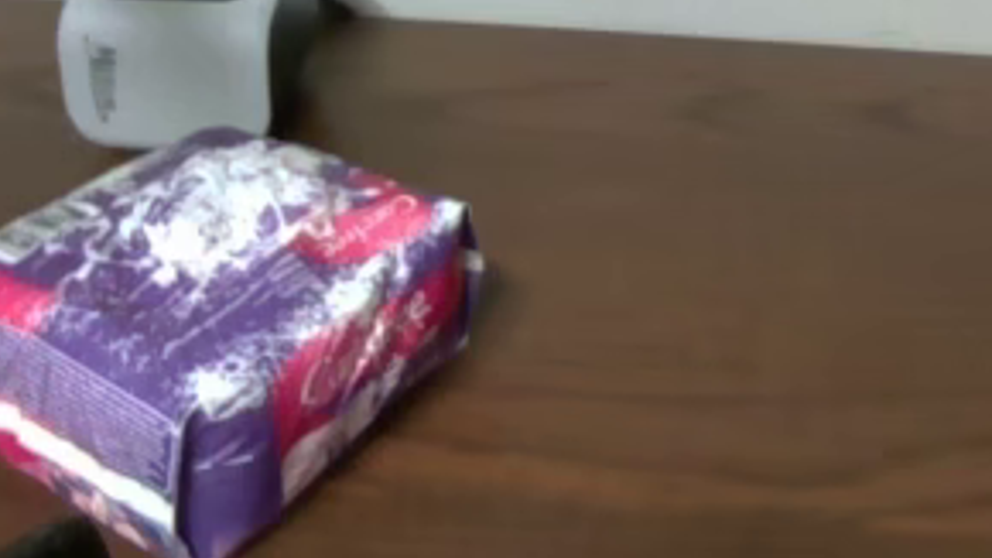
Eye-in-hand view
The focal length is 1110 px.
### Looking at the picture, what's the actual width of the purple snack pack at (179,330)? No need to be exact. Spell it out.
thirteen centimetres

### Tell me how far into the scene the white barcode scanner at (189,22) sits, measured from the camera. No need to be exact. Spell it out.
forty-five centimetres

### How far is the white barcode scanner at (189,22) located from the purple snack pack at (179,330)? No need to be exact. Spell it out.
twenty-one centimetres

